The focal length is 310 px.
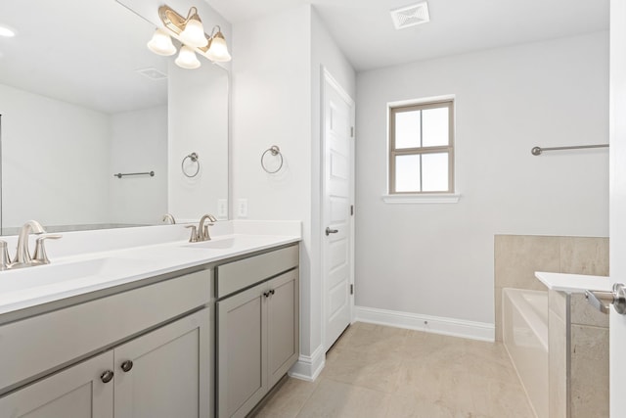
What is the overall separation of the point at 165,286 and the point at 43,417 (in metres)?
0.43

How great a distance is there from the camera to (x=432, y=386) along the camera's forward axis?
76.1 inches

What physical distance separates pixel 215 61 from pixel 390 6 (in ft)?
3.98

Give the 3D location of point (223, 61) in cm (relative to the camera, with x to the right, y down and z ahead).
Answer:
(-58, -96, 203)

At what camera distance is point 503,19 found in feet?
7.19

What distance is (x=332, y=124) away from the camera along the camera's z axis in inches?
94.4

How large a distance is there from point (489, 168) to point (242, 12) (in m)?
2.24

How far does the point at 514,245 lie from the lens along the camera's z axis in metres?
2.54

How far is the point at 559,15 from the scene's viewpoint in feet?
7.03

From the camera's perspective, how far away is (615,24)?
2.13ft

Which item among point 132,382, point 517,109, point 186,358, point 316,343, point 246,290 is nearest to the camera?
point 132,382

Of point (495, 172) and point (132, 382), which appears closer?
point (132, 382)

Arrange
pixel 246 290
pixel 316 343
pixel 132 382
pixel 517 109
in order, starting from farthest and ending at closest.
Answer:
pixel 517 109 → pixel 316 343 → pixel 246 290 → pixel 132 382

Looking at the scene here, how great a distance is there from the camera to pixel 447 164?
111 inches

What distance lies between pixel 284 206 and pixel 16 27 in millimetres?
1460

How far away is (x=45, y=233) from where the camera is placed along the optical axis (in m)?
1.20

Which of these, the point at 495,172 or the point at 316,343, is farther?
the point at 495,172

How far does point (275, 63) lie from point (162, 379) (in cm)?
190

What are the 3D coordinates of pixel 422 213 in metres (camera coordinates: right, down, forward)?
(0.98, 0.04, 2.80)

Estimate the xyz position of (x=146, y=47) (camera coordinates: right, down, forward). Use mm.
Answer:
(-895, -866, 1670)

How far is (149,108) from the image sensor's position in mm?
1694

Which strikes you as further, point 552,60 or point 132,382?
point 552,60

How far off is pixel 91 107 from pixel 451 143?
263cm
